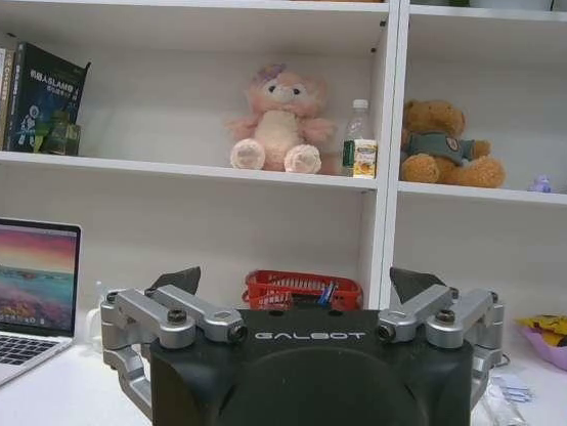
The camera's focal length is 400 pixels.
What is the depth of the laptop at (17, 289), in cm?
68.5
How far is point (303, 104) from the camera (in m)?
0.910
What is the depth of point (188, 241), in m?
1.029
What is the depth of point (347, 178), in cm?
76.3
